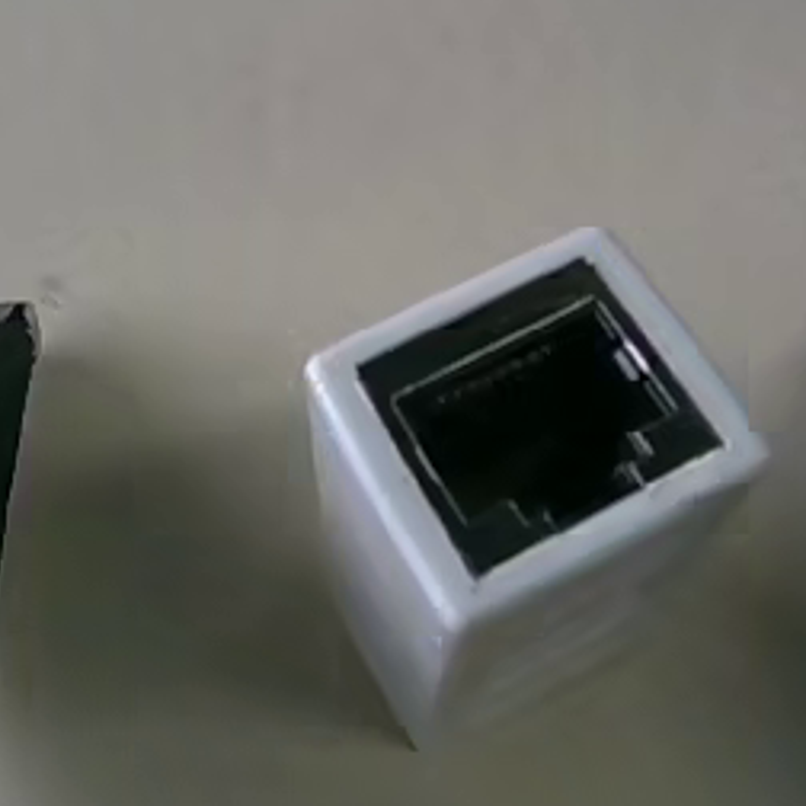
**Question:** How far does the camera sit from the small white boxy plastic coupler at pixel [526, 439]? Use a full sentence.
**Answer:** The z-distance from the camera to the small white boxy plastic coupler at pixel [526, 439] is 0.088 metres.

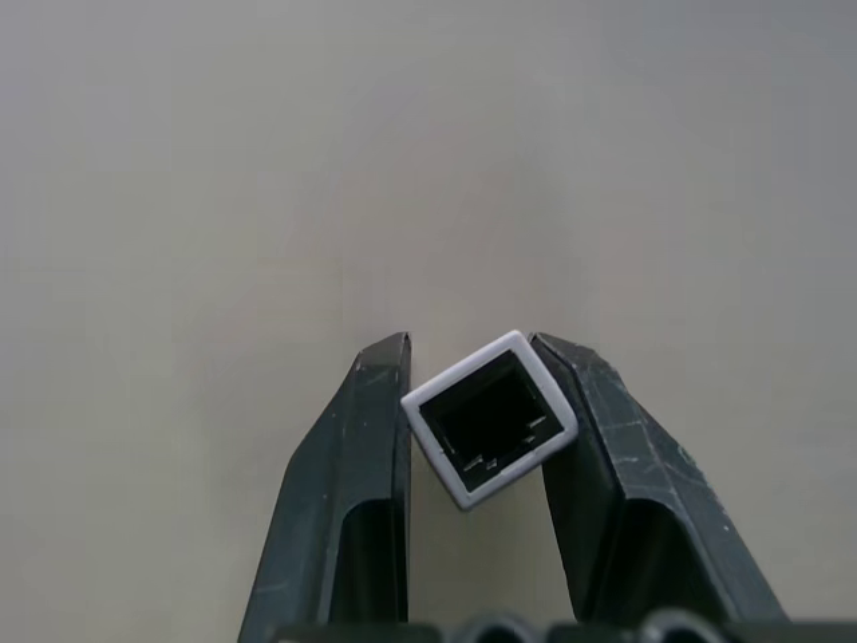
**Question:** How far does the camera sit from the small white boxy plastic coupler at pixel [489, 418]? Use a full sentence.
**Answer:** The z-distance from the camera to the small white boxy plastic coupler at pixel [489, 418] is 0.078 metres.

